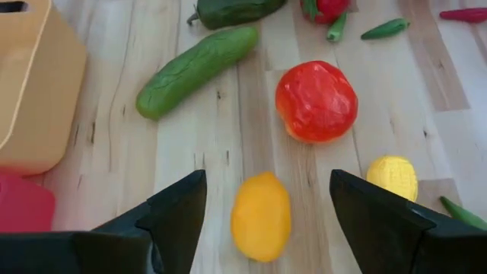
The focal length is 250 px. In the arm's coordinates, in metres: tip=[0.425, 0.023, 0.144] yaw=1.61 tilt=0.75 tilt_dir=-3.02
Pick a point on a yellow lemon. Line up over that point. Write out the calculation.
Yellow lemon: pixel (391, 174)
Going straight down, the gripper lands at: (267, 211)
Gap right in the image ≈ 0.109 m
Gap up in the image ≈ 0.031 m
Image right, in the arm's axes = (cos(yaw), sin(yaw)) = (cos(1.61), sin(1.61)) = (-0.039, 0.999)
Image up, in the arm's axes = (-sin(yaw), cos(yaw)) = (-0.999, -0.039)
Move = gap right · image right + gap up · image up = 0.109 · (-0.039, 0.999) + 0.031 · (-0.999, -0.039) = (-0.035, 0.108) m
New position = tip + move = (0.425, 0.023) + (-0.035, 0.108) = (0.390, 0.131) m
Length of the move = √((-0.035)² + 0.108²) = 0.114 m
Lined up before moving (within 0.02 m)? 0.114 ≥ 0.02, so no
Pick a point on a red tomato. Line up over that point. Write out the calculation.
Red tomato: pixel (316, 102)
Going straight down, the gripper lands at: (267, 211)
Gap right in the image ≈ 0.046 m
Gap up in the image ≈ 0.090 m
Image right, in the arm's axes = (cos(yaw), sin(yaw)) = (cos(1.61), sin(1.61)) = (-0.039, 0.999)
Image up, in the arm's axes = (-sin(yaw), cos(yaw)) = (-0.999, -0.039)
Move = gap right · image right + gap up · image up = 0.046 · (-0.039, 0.999) + 0.090 · (-0.999, -0.039) = (-0.092, 0.042) m
New position = tip + move = (0.425, 0.023) + (-0.092, 0.042) = (0.333, 0.065) m
Length of the move = √((-0.092)² + 0.042²) = 0.101 m
Lined up before moving (within 0.02 m)? 0.101 ≥ 0.02, so no
